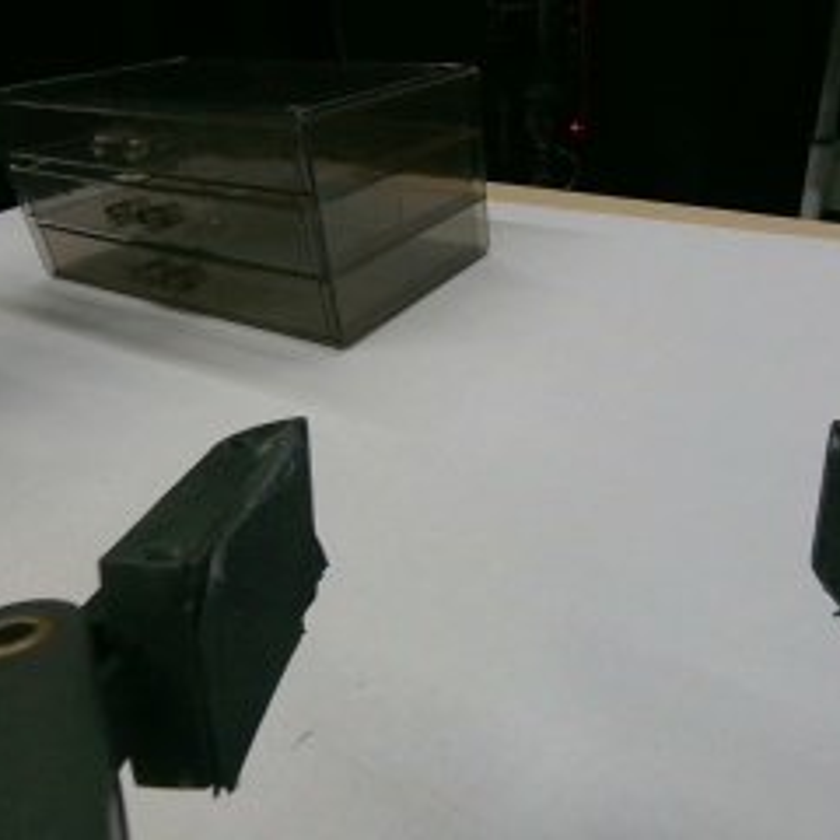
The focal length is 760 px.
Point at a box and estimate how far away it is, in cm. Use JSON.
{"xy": [250, 190], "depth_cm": 32.9}
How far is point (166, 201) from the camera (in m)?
0.360
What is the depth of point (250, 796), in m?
0.171
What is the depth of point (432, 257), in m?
0.396
